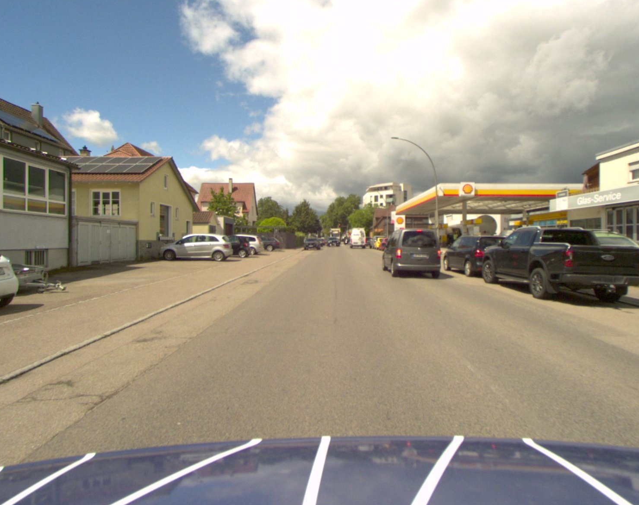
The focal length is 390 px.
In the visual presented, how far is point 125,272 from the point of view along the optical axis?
1689 cm

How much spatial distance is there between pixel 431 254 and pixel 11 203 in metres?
15.9

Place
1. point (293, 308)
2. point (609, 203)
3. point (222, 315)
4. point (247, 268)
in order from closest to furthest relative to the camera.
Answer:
point (222, 315) → point (293, 308) → point (247, 268) → point (609, 203)

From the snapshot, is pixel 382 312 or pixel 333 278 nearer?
pixel 382 312

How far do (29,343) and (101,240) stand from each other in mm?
13555

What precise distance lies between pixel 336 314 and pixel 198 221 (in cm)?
2873

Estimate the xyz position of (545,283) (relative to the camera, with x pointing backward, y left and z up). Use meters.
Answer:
(-9.24, -5.38, -0.73)

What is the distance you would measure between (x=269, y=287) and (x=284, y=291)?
42.8 inches

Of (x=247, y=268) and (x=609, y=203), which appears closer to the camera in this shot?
(x=247, y=268)

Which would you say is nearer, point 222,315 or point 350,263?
point 222,315

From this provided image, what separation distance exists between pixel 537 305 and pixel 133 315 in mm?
9391

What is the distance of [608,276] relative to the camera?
330 inches

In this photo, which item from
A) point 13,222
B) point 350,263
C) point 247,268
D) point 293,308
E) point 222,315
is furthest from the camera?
point 350,263

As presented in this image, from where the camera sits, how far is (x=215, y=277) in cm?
1575

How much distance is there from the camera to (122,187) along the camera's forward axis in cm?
2182

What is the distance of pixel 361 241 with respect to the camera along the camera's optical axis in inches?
2041

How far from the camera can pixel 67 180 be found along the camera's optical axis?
648 inches

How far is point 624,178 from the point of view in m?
25.1

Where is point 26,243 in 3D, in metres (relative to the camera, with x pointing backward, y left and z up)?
(-14.37, 10.56, 0.36)

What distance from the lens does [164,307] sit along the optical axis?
373 inches

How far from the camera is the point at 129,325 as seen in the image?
7676mm

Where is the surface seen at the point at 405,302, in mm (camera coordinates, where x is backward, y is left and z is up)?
(-9781, -2144, -1254)

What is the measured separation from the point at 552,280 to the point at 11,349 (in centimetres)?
1044
